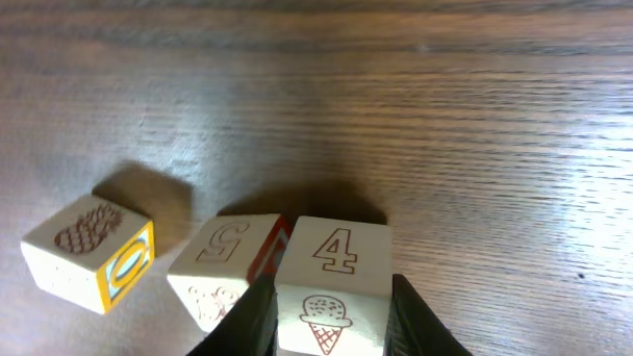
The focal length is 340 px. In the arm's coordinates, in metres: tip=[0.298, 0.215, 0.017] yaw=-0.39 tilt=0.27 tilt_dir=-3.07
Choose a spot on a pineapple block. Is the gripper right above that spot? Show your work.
Pineapple block: pixel (89, 250)
Where the gripper would land: (329, 291)
Error right in the image ~ -0.091 m
Error up in the image ~ -0.010 m (as if seen from straight overhead; perspective puts the point's pixel above the landing spot)
Image right, in the arm's axes = (cos(yaw), sin(yaw)) = (cos(-0.39), sin(-0.39)) = (0.925, -0.380)
Image up, in the arm's axes = (-sin(yaw), cos(yaw)) = (0.380, 0.925)
Move = error right * image right + error up * image up = -0.091 * (0.925, -0.380) + (-0.010) * (0.380, 0.925) = (-0.088, 0.025) m
Goal = tip + move = (0.298, 0.215) + (-0.088, 0.025) = (0.210, 0.240) m
Distance to move = sqrt((-0.088)**2 + 0.025**2) = 0.091 m
Lined up (within 0.02 m)? 0.091 >= 0.02, so no
